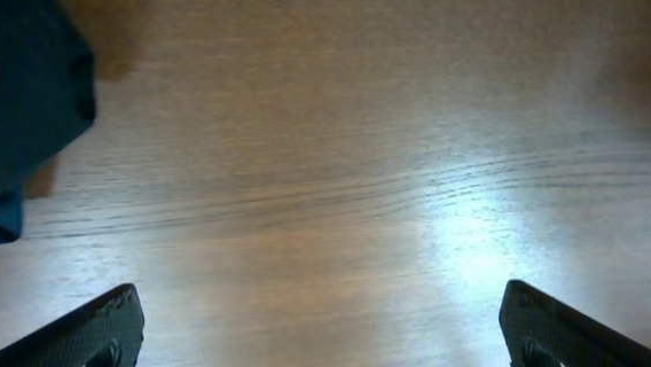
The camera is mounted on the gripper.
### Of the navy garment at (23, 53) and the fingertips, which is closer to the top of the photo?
The navy garment at (23, 53) is closer to the top edge than the fingertips.

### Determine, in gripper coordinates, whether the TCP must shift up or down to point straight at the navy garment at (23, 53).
Go up.

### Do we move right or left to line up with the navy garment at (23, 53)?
The answer is left.

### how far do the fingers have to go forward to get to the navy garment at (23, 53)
0.098 m from the fingertips.

